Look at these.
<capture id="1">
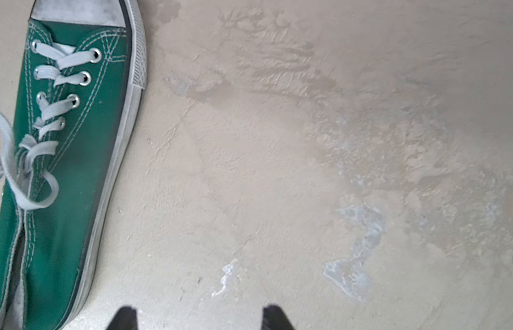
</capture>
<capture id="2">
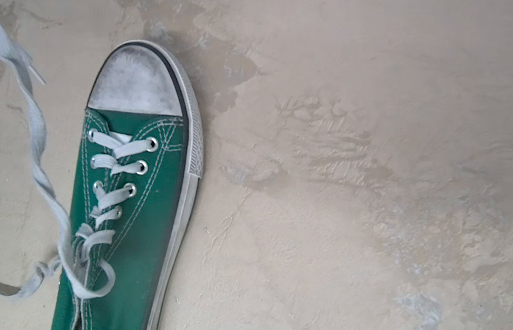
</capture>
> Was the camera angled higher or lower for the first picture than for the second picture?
lower
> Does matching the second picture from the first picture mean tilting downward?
no
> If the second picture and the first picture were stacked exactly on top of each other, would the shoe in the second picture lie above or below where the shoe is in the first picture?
below
